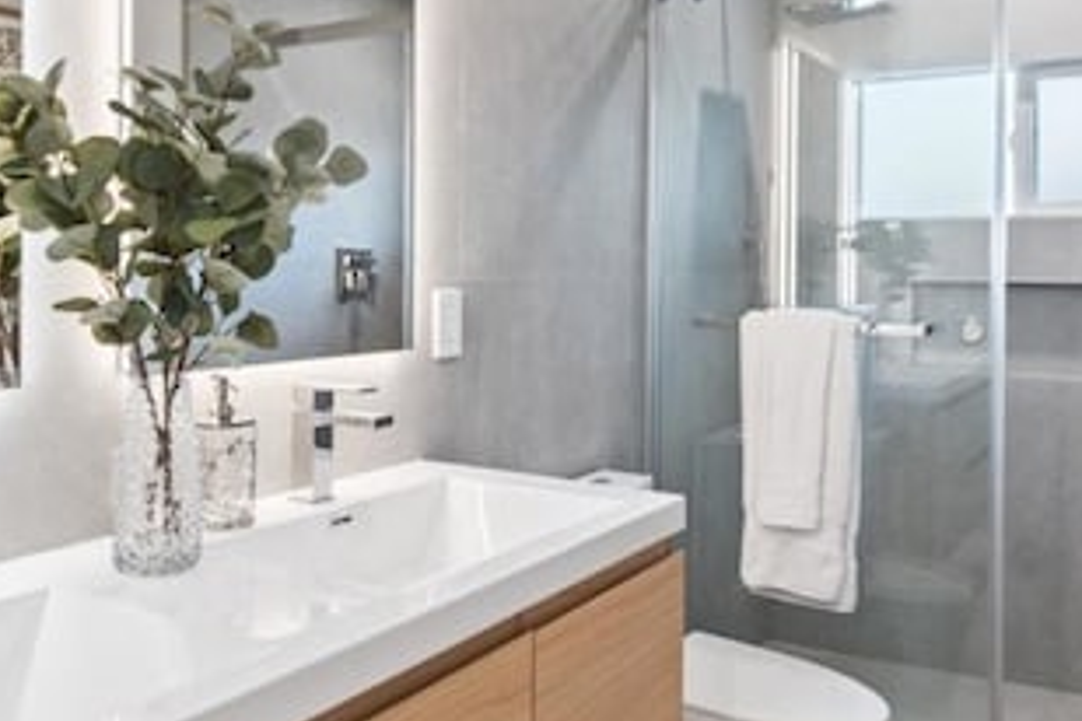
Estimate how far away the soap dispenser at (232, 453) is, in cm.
143.8
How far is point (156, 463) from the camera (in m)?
1.281
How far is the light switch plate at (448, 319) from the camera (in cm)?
202.7
